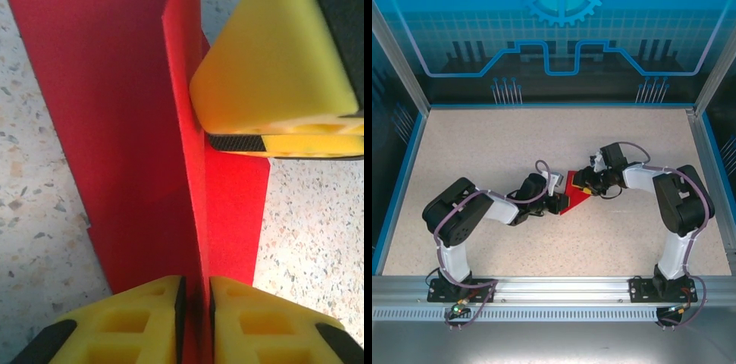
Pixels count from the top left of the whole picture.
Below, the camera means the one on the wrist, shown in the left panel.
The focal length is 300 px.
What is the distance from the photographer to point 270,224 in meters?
0.142

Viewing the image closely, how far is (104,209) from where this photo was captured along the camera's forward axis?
101 mm

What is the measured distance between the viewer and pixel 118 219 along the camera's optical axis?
10.3 cm

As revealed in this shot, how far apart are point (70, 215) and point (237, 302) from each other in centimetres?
5.9

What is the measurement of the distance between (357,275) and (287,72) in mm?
155

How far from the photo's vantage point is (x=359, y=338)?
0.490 feet

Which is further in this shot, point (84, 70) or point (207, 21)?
point (207, 21)

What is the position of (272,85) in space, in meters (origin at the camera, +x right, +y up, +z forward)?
(0.019, 0.020, 0.061)

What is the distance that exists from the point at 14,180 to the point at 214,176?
7.7 cm

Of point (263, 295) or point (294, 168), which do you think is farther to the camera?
point (294, 168)

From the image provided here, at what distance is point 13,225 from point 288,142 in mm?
99

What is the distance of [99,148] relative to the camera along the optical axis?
10.7 centimetres

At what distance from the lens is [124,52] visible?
12.4 centimetres

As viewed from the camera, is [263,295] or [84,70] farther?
[84,70]

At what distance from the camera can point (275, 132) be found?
0.239 ft

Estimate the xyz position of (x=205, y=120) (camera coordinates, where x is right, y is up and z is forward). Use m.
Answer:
(0.006, 0.016, 0.079)

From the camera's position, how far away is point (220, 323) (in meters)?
0.063
